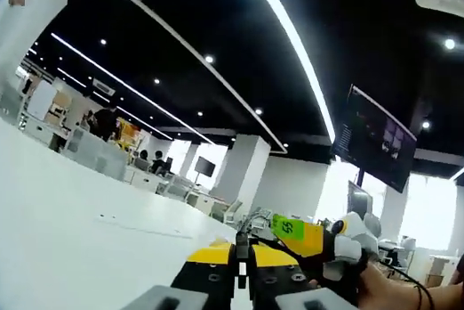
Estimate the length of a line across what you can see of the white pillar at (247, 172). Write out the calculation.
Physical size: about 95.4 cm
Edge pixels: (226, 164), (260, 178)
Size in pixels = sqrt((260 - 226)^2 + (178 - 164)^2) = 37 px
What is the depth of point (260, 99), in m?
3.65
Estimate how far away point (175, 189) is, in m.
2.63
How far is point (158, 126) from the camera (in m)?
5.89
